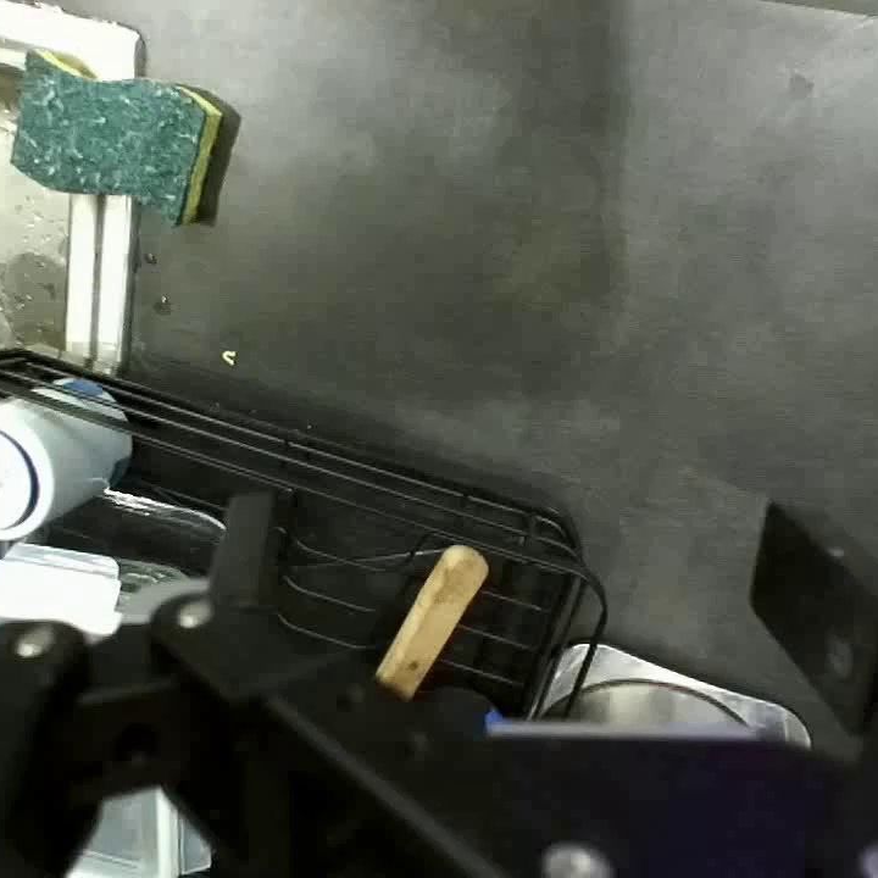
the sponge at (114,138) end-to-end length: 120 mm
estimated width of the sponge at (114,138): 67 mm
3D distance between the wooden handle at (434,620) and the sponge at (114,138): 326 mm
